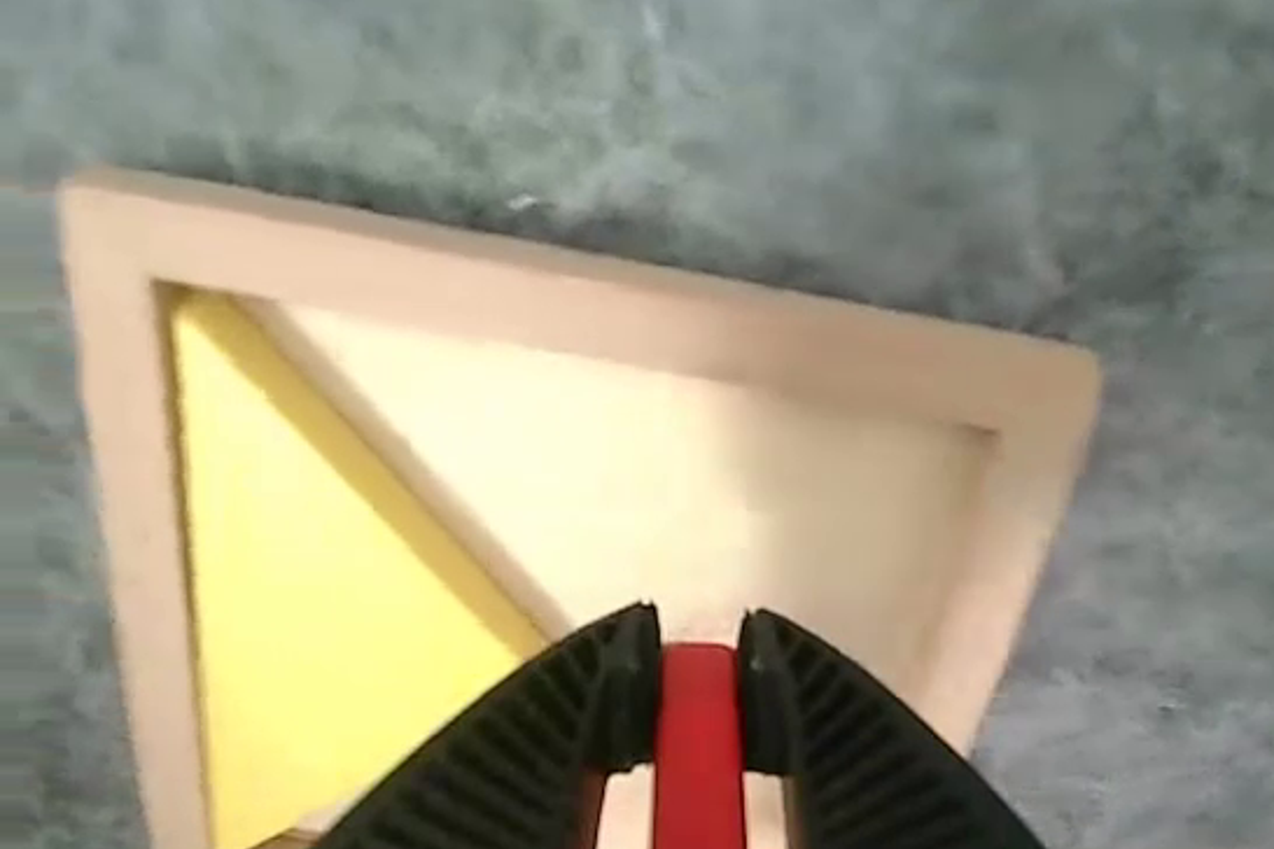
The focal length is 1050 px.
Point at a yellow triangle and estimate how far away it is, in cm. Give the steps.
Location: (306, 591)
Opposite edges: (187, 576), (466, 551)
Span in the image = √((466 - 187)² + (576 - 551)²) = 280 px
True span ≈ 3.7 cm
Distance from the camera = focal length × true span / span in the image = 1050 × 3.7 / 280 = 13.9 cm
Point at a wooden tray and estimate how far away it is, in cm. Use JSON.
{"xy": [1044, 439], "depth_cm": 13.3}
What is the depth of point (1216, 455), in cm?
14.3
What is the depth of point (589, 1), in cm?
11.8
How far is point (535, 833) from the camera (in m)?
0.089
